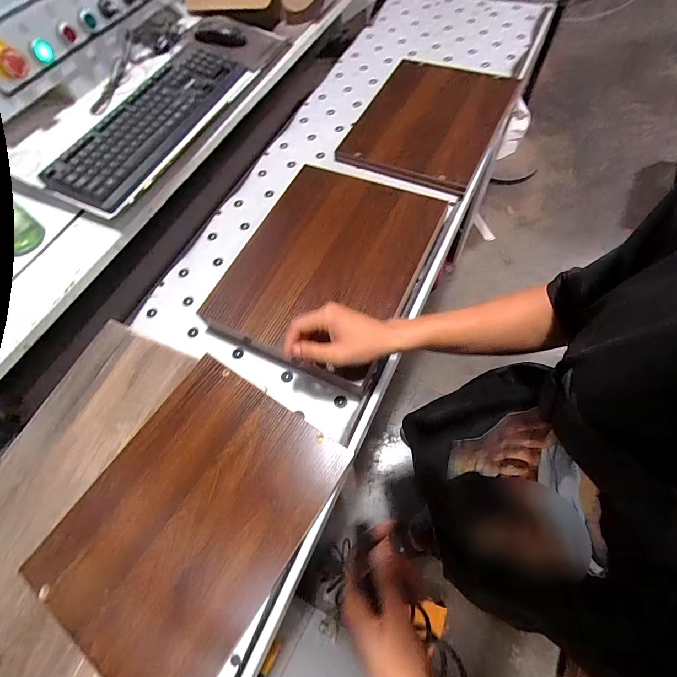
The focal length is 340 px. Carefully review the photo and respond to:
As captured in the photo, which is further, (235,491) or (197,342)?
(197,342)

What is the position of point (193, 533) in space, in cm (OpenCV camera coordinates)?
(-19.7, 26.5, 46.3)

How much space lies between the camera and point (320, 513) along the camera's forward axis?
1.557 ft

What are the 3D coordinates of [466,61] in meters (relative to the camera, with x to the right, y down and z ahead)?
(0.315, -0.684, 0.841)

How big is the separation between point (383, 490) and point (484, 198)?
1.550 metres

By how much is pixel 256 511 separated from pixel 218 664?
167 millimetres

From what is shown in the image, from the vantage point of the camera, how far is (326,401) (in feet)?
1.780

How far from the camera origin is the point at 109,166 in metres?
0.554

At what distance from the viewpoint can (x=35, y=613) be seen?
442 millimetres

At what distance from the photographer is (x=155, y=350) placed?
23.75 inches

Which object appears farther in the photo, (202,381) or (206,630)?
(202,381)

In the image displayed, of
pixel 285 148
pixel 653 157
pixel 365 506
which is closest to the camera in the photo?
pixel 285 148

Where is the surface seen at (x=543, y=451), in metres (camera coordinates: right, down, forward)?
(0.163, 0.090, 0.271)

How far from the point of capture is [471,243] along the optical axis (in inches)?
69.07

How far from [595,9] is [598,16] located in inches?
3.46

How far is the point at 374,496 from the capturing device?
1.328 metres

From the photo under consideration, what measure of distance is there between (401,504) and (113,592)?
3.529 feet

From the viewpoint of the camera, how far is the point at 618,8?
175.8 cm

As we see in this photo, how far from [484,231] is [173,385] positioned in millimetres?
1707

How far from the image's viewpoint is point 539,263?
1.703 metres

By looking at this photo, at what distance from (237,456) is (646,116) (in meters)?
2.467

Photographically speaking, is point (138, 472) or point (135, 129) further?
point (135, 129)

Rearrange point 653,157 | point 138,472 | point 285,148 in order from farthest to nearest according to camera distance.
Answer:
1. point 653,157
2. point 285,148
3. point 138,472
